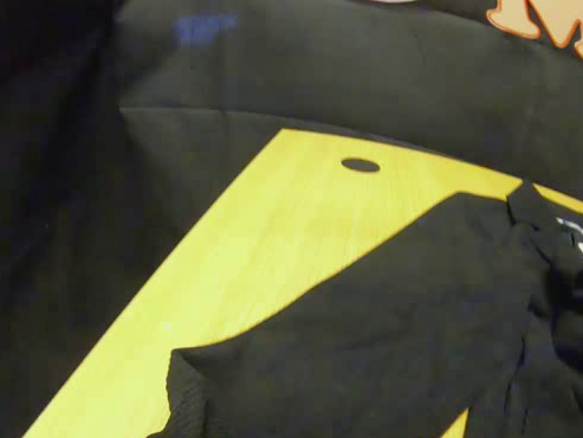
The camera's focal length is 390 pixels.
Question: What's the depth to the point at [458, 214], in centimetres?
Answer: 38.6 centimetres.

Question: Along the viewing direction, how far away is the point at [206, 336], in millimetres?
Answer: It's roughly 219 millimetres from the lens.

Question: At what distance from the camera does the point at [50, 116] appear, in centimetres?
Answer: Estimated at 51.1 centimetres.

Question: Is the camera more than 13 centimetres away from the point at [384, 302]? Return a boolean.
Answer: true

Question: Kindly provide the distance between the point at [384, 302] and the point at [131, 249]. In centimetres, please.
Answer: The distance is about 74.0 centimetres.

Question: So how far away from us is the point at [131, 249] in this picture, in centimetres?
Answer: Depth: 84.3 centimetres.

